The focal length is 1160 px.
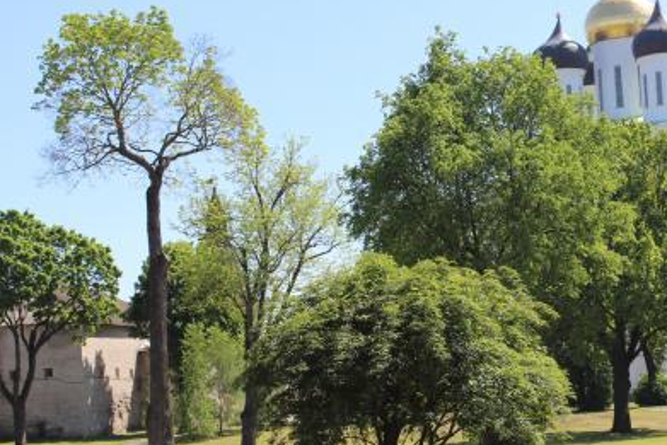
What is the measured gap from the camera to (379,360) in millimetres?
17914

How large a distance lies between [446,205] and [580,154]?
6139 millimetres

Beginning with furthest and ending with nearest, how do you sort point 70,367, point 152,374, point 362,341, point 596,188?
point 70,367
point 596,188
point 152,374
point 362,341

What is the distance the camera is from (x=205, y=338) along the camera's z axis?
61722 millimetres

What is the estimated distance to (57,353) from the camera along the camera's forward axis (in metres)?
64.6

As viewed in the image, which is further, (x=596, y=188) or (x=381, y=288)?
(x=596, y=188)

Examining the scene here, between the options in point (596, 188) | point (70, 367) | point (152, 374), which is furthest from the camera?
point (70, 367)

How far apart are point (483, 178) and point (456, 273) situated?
18947mm

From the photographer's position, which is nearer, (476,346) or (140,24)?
(476,346)

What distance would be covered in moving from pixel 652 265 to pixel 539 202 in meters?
7.07

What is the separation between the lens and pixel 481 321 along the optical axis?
61.7 feet

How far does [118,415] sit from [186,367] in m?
10.9

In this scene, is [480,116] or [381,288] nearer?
[381,288]

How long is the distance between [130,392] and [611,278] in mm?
36536

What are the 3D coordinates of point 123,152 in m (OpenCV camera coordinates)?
(-5.40, -1.81, 30.04)

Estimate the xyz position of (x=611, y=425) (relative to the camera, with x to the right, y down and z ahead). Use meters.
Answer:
(11.60, 8.47, 48.16)

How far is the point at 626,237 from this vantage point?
4145cm

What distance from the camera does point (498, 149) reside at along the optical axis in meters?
37.8

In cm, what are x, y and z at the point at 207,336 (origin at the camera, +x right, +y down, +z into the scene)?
(-673, 609, 6225)

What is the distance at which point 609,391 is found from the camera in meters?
59.5

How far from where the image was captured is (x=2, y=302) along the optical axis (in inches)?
2221

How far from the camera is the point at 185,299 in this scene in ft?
150

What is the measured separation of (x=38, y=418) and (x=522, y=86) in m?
36.6
